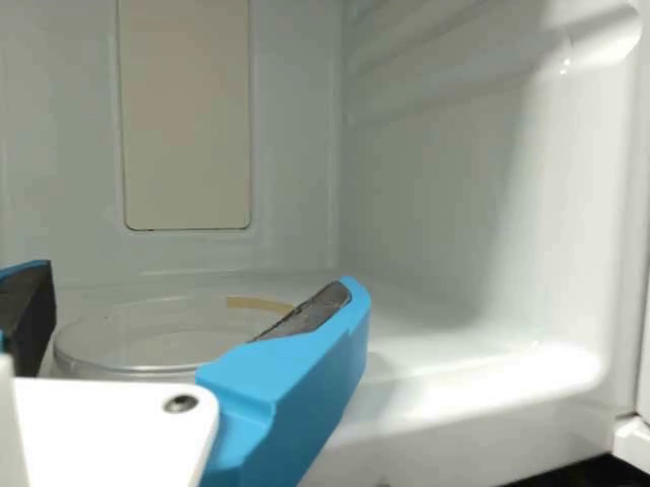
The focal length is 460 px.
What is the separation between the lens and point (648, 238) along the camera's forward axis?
0.155 meters

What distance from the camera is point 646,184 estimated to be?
153mm
